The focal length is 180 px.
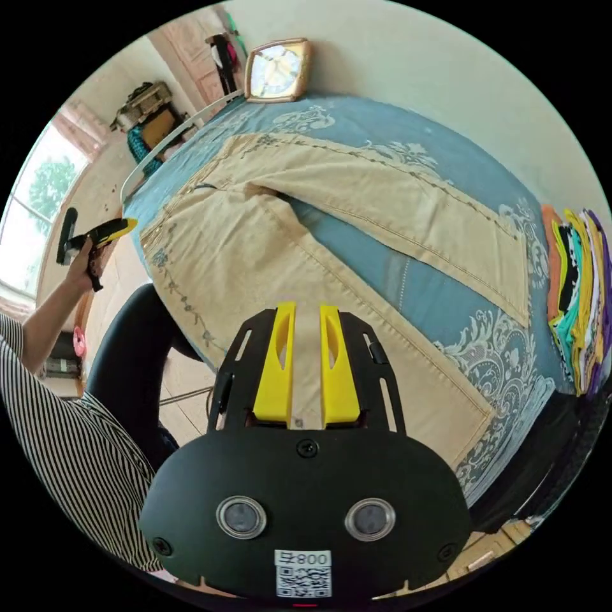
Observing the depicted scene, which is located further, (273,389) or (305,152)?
(305,152)

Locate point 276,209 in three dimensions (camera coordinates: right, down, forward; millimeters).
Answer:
(-59, -192, 303)

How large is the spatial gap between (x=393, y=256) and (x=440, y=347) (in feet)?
0.546

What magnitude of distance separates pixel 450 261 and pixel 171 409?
1.556m

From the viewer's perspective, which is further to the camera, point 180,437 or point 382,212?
point 180,437

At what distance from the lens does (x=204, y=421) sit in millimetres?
842

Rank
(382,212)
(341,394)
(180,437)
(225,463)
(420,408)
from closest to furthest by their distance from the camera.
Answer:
(225,463)
(341,394)
(420,408)
(382,212)
(180,437)

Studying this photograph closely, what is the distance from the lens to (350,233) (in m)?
0.295

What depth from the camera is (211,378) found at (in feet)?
2.905

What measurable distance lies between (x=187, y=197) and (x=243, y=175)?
18.7 centimetres

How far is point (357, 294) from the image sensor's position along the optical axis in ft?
0.873

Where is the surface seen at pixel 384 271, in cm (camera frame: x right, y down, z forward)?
(12.2, -6.5, 27.1)

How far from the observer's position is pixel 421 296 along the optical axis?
253 millimetres

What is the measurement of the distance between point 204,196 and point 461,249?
60.3 centimetres

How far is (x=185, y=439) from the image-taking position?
0.856 m

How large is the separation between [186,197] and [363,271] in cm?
53.0

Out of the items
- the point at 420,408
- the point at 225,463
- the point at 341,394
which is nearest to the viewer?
the point at 225,463

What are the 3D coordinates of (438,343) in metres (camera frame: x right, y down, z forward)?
(0.203, 0.051, 0.235)

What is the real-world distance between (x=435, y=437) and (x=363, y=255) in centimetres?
32.8

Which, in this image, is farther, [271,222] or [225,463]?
[271,222]

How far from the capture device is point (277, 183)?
32.4cm

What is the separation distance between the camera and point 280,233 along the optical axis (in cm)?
29.3

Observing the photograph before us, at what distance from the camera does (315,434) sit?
0.049m
